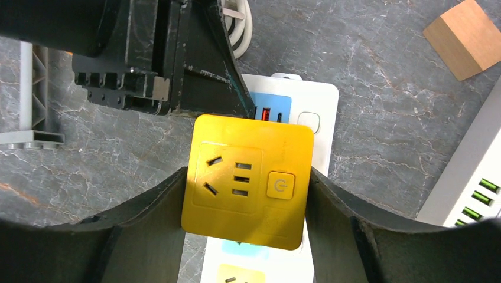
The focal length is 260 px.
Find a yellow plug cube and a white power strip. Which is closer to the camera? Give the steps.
Yellow plug cube: pixel (249, 165), depth ≈ 11.9 cm
White power strip: pixel (463, 201), depth ≈ 16.6 cm
Comparison: 11.9 < 16.6
Closer: yellow plug cube
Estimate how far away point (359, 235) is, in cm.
7.0
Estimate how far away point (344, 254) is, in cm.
8.1
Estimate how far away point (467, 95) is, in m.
0.199
